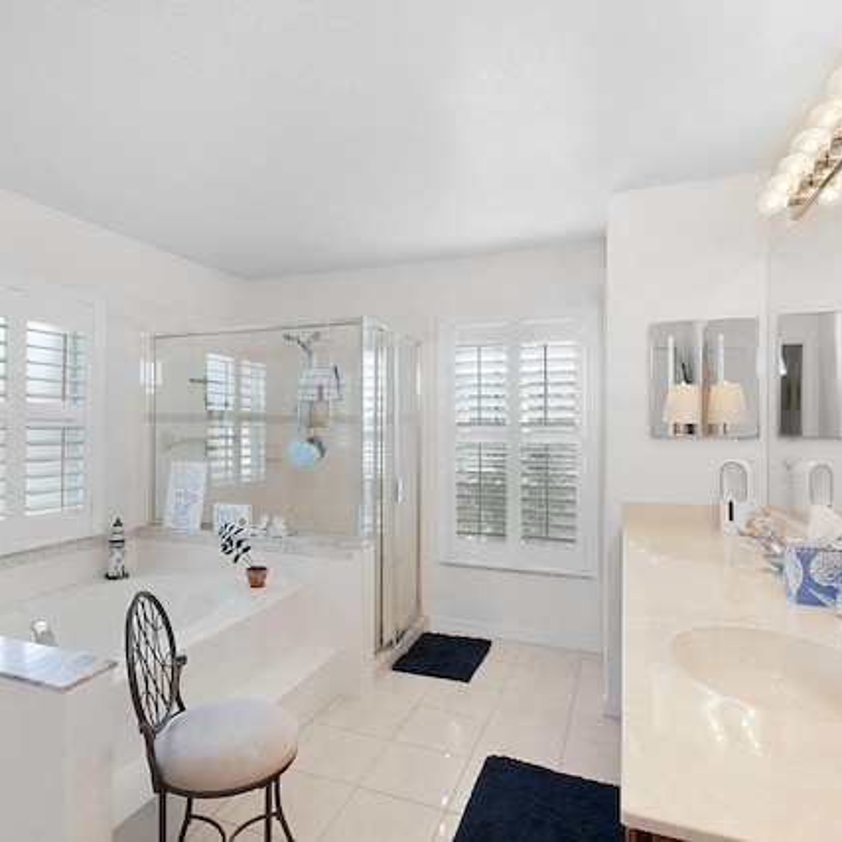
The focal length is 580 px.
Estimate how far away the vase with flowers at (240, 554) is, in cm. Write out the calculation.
Edge pixels: (226, 522), (258, 588)
Physical size ≈ 39.8 cm
Size in pixels = sqrt((258 - 226)^2 + (588 - 522)^2) = 73 px
Distance = focal length * physical size / size in pixels = 580 * 39.8 / 73 = 316.2 cm
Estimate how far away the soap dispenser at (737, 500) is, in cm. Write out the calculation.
Edge pixels: (734, 458), (738, 532)
Physical size ≈ 31.7 cm
Size in pixels = sqrt((738 - 734)^2 + (532 - 458)^2) = 74 px
Distance = focal length * physical size / size in pixels = 580 * 31.7 / 74 = 248.5 cm
